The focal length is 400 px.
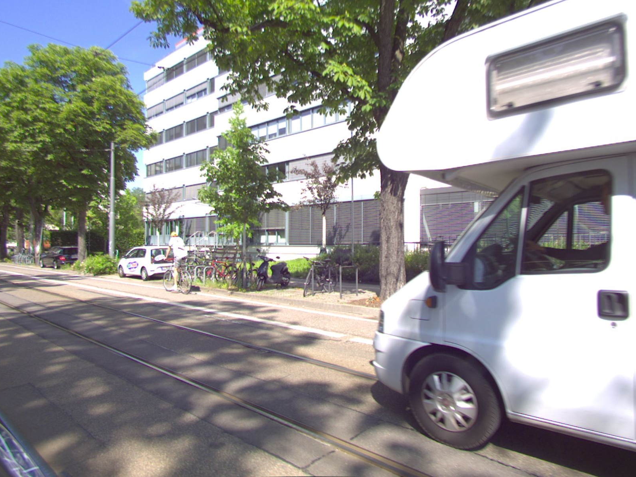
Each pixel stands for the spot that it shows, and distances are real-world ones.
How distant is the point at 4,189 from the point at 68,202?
42.6 ft

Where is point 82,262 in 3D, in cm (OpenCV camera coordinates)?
(-1414, 139, 2360)

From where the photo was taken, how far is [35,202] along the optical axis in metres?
29.3

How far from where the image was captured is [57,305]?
32.4 feet

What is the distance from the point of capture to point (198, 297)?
39.2 feet

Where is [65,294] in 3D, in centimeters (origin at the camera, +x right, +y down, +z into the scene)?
(-775, 167, 1207)

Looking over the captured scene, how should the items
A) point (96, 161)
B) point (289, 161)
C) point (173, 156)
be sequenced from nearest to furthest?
point (96, 161)
point (289, 161)
point (173, 156)

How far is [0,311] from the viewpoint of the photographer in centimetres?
893

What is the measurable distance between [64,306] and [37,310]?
2.05 ft

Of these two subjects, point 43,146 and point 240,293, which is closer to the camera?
point 240,293

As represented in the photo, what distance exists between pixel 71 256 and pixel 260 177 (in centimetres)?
1857

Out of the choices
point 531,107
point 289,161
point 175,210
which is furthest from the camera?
point 175,210

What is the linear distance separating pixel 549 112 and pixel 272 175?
1128 centimetres

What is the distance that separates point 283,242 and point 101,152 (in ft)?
41.9

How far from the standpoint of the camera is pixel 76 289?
1365 centimetres

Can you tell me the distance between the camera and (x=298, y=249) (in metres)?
26.3

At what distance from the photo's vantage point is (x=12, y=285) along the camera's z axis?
1484 cm

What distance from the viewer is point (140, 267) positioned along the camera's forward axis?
17.2 m

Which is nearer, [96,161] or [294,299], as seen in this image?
[294,299]

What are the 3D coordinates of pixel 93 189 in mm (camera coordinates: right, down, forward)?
(-12599, -2698, 22032)

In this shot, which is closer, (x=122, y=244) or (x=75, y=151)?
(x=75, y=151)

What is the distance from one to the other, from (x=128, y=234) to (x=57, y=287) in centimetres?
2786

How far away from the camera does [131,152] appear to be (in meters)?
27.9
